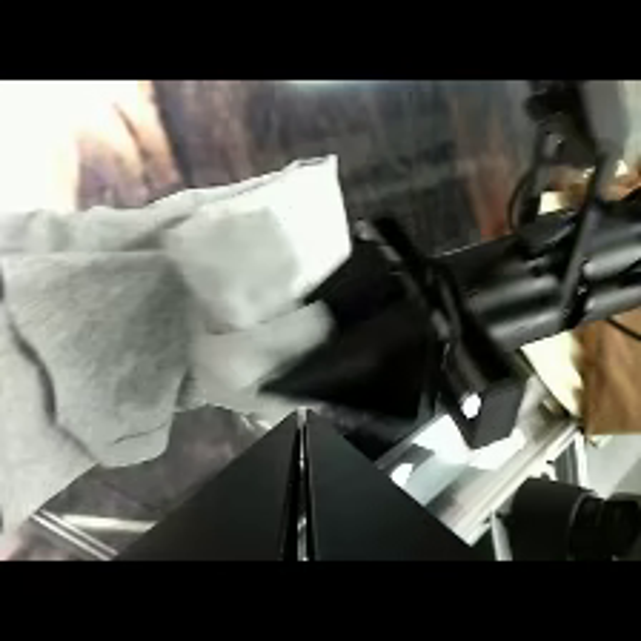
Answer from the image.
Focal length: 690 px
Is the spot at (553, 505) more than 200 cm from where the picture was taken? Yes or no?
no

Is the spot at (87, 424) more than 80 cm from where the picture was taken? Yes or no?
no

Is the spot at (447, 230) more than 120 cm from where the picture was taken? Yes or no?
no

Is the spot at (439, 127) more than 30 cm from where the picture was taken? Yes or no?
yes

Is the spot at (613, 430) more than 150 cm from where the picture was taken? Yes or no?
no

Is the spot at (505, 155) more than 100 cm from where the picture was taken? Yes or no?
no

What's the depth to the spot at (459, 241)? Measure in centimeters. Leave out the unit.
73.5

